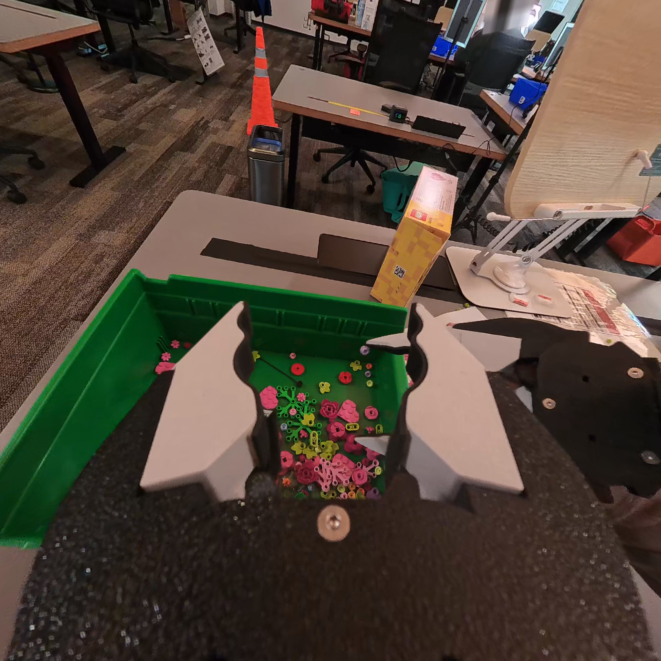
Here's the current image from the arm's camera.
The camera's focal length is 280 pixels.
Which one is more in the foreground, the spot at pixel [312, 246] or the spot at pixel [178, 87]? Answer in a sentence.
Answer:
Of the spot at pixel [178, 87] and the spot at pixel [312, 246], the one nearer the lens is the spot at pixel [312, 246].
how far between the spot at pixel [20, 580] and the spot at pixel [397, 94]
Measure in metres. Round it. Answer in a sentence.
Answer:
The estimated distance from the spot at pixel [397, 94] to the spot at pixel [20, 580] is 2.4 metres.
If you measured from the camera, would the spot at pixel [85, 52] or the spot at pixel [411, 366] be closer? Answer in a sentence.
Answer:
Between the spot at pixel [85, 52] and the spot at pixel [411, 366], the one more in the foreground is the spot at pixel [411, 366].
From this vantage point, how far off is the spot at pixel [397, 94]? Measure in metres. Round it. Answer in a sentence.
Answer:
Seen from the camera, the spot at pixel [397, 94] lies at a depth of 1.8 metres.
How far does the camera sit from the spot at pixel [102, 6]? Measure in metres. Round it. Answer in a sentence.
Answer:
The spot at pixel [102, 6] lies at roughly 2.5 metres from the camera.
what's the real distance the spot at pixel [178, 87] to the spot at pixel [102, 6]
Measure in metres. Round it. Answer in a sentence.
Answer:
The 3D distance between the spot at pixel [178, 87] and the spot at pixel [102, 6] comes to 0.7 metres.
